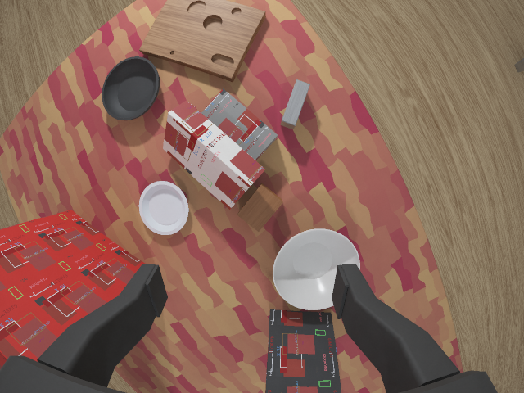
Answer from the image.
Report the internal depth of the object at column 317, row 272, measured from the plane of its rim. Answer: 1.5 inches
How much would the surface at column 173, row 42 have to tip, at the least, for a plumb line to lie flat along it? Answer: 90 degrees
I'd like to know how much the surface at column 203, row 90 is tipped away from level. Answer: 0 degrees
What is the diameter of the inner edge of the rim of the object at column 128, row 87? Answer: 3.4 inches
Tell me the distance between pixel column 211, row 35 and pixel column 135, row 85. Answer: 5.0 inches
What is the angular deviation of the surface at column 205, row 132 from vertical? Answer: 52 degrees
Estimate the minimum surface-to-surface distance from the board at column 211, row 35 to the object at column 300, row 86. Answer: 3.0 inches
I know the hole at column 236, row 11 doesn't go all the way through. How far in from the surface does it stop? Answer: 0.2 inches
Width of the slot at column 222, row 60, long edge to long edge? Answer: 0.6 inches
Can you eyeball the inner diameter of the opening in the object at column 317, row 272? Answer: 4.2 inches
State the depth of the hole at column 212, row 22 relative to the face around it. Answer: 0.3 inches
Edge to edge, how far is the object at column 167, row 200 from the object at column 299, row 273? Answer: 4.9 inches
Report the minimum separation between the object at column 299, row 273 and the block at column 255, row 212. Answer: 1.3 inches
